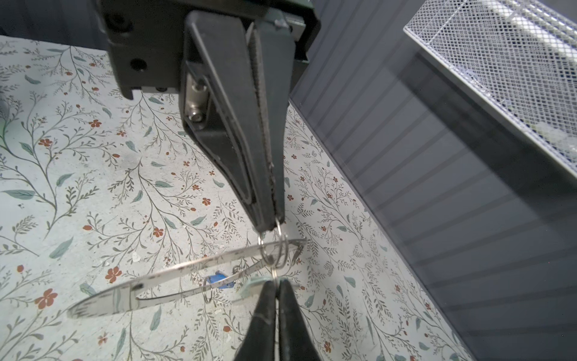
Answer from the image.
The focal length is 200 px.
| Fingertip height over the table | 0.27 m |
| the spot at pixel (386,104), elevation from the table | 0.21 m |
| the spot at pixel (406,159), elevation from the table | 0.16 m |
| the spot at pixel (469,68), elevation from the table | 0.36 m |
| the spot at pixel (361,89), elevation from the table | 0.19 m |
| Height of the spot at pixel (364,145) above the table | 0.09 m |
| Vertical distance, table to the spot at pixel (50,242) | 0.00 m |
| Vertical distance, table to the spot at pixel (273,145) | 0.31 m |
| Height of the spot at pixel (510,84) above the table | 0.38 m |
